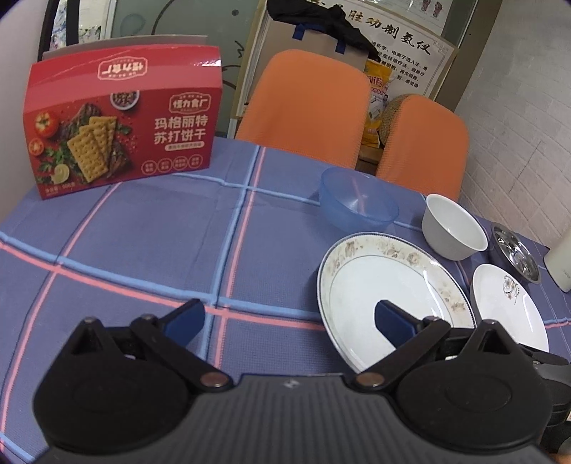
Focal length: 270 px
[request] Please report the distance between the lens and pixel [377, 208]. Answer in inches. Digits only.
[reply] 12.7
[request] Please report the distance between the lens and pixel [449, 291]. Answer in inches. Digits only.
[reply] 9.9
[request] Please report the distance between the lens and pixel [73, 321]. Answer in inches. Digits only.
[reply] 5.5
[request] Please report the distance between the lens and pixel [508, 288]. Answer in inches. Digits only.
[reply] 11.7
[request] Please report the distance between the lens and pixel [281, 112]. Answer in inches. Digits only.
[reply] 28.9
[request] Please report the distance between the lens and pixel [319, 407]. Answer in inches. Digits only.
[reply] 2.0
